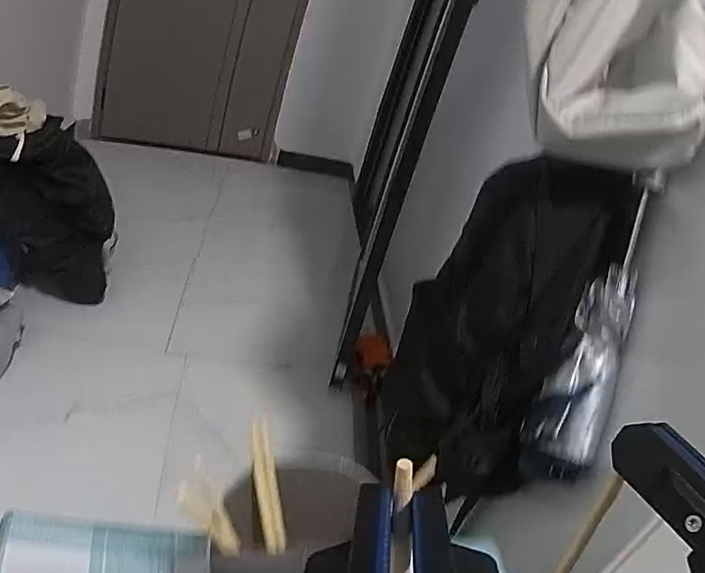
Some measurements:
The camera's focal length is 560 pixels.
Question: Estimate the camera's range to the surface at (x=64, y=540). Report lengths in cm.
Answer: 37.7 cm

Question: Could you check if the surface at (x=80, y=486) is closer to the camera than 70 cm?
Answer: no

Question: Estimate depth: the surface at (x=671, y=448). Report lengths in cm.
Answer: 14.5 cm

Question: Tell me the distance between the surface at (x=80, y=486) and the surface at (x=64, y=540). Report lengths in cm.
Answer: 57.9 cm

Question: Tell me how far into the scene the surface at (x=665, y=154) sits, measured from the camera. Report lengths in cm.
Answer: 43.2 cm

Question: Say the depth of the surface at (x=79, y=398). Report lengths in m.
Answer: 1.055 m

